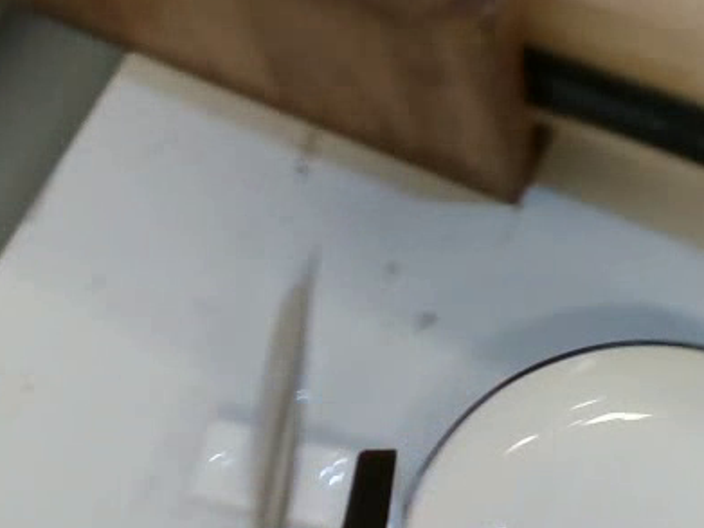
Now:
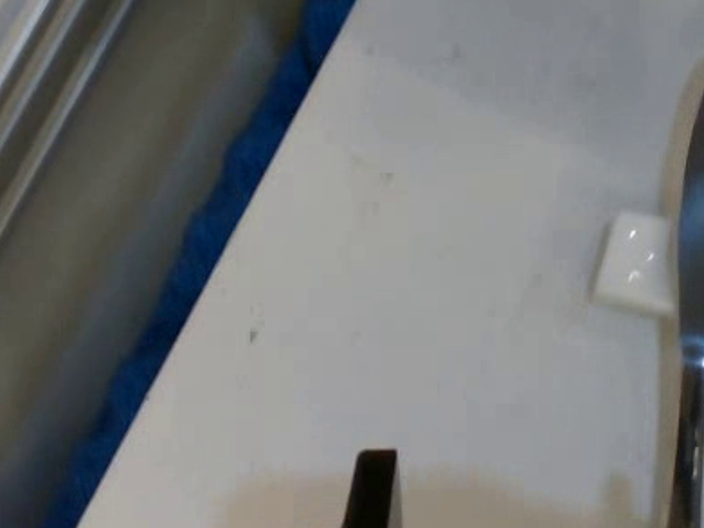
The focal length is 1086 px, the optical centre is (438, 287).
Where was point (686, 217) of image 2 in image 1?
[271, 425]
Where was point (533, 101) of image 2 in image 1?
[158, 324]
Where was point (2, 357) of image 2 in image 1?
out of view
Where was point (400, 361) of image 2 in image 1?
out of view
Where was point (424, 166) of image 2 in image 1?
[58, 381]
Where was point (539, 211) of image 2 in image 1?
[154, 421]
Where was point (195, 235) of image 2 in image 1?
out of view
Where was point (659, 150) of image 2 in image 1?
[260, 367]
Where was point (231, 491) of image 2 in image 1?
out of view
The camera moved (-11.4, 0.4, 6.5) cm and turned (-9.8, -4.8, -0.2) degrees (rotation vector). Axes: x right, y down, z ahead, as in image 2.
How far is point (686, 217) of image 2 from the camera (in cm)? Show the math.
Match in image 1: (271, 425)
Lens distortion: small
Corrected for the turn = (271, 425) rotated by (9.8, 4.8, 0.2) degrees = (364, 238)
Shift in x = 364 - 686 = -322 px
Pixels from centre = 364 - 438 = -74 px
Depth = (focal length × move right - pixels from centre × move ahead) / shift = (1086 × (-11.4) - (-74) × 6.5) / (-322) = (-12380.4 - (-481)) / (-322) = -11899.4 / (-322) = 37.0 cm
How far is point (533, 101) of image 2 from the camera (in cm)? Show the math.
Match in image 1: (158, 324)
Lens distortion: small
Corrected for the turn = (158, 324) rotated by (9.8, 4.8, 0.2) degrees = (252, 137)
Shift in x = 252 - 533 = -281 px
Pixels from centre = 252 - 438 = -186 px
Depth = (focal length × move right - pixels from centre × move ahead) / shift = (1086 × (-11.4) - (-186) × 6.5) / (-281) = (-12380.4 - (-1209)) / (-281) = -11171.4 / (-281) = 39.8 cm
